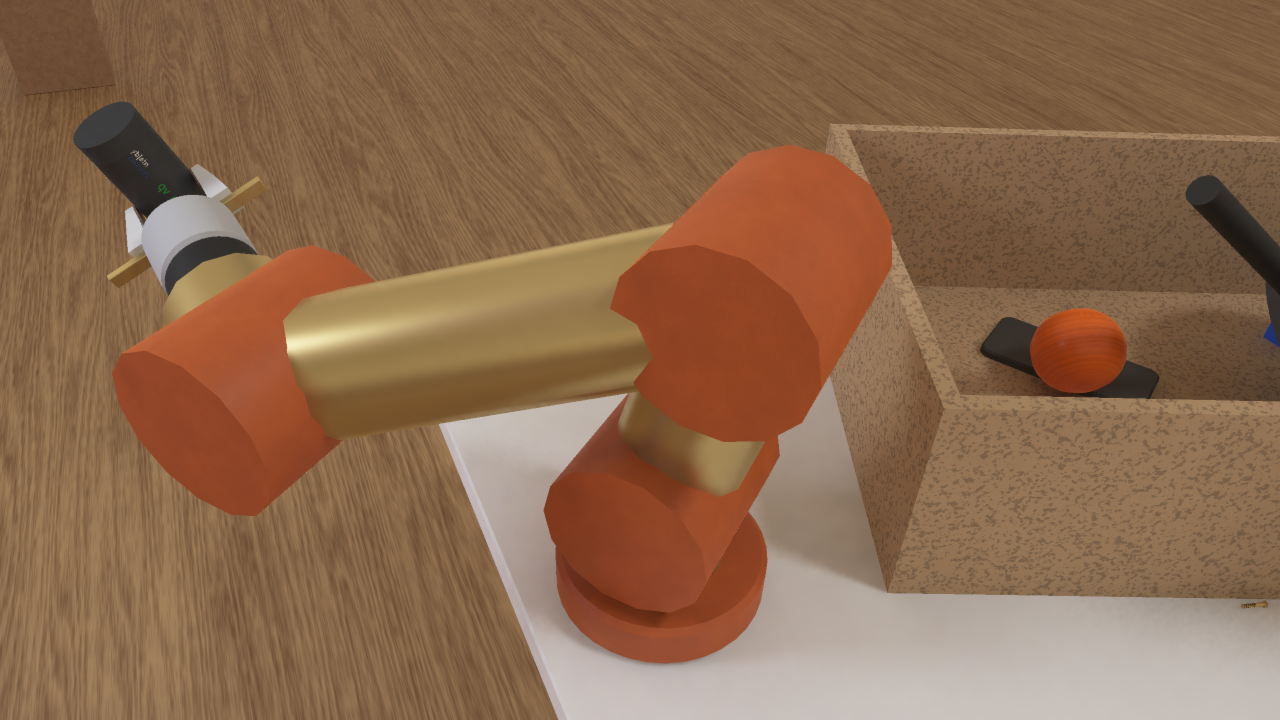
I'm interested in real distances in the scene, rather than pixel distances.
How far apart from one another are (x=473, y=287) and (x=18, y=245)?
217.9 cm

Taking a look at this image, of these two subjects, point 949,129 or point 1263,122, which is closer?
point 949,129

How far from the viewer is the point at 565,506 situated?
562 millimetres

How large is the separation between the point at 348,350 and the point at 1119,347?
61.7 cm

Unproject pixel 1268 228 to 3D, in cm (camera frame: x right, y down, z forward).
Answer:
(61.7, -12.9, 91.9)

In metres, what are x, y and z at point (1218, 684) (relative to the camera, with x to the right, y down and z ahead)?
(0.373, 0.209, 0.603)

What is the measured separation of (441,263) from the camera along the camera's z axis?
216.9cm

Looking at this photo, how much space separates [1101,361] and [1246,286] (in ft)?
1.051

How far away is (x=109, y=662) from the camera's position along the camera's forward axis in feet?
4.333

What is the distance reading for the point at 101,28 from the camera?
3.305 metres

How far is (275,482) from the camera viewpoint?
492mm

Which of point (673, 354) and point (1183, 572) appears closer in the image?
point (673, 354)

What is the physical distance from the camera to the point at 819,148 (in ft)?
8.937

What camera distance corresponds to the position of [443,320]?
0.475 m

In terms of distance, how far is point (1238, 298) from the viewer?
37.78 inches

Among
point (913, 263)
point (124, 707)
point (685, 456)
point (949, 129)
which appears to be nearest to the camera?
point (685, 456)

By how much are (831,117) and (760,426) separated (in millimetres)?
2627
